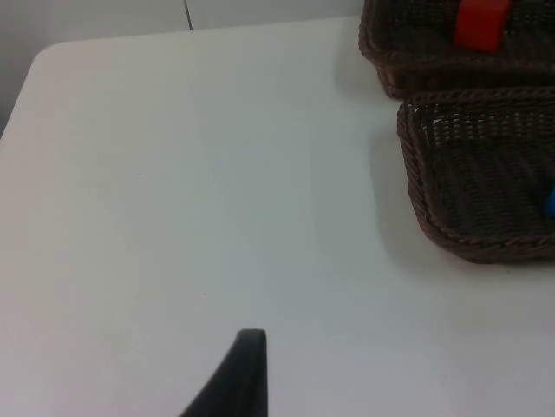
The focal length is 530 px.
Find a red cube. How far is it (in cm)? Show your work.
Pixel: (479, 21)
Edges: (457, 18), (504, 27)
Size in the image = √((504 - 457)² + (27 - 18)²) = 48 px
True size ≈ 5.3 cm
Distance from the camera = focal length · true size / size in the image = 530 · 5.3 / 48 = 58.5 cm
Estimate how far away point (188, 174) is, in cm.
56.3
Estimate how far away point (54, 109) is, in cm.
65.0
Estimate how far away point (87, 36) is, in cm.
74.1
